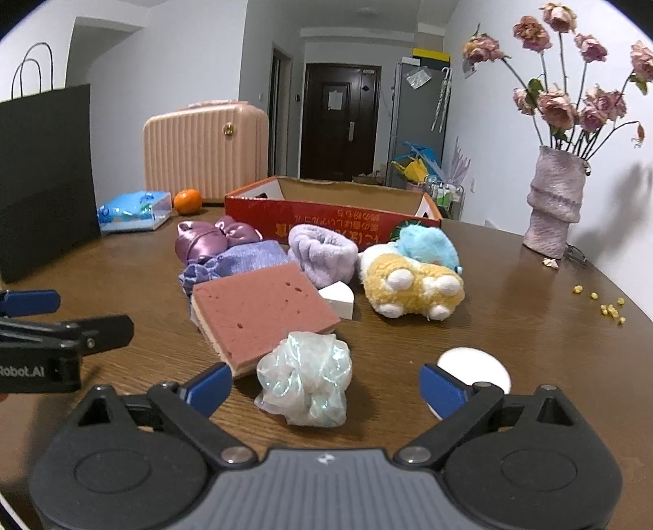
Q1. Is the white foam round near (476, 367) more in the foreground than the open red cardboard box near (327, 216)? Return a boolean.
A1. True

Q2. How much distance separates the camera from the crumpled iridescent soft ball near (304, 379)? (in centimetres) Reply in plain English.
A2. The crumpled iridescent soft ball near (304, 379) sits about 17.4 cm away.

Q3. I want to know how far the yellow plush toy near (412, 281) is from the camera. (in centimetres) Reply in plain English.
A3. That's 28.0 cm.

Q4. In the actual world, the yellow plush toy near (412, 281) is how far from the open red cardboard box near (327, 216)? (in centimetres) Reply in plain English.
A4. Around 19.6 cm.

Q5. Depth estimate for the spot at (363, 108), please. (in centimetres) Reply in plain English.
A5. 412.4 cm, roughly.

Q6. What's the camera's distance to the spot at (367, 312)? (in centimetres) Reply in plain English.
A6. I'd estimate 31.4 cm.

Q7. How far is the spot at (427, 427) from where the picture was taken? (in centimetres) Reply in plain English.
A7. Its depth is about 19.2 cm.

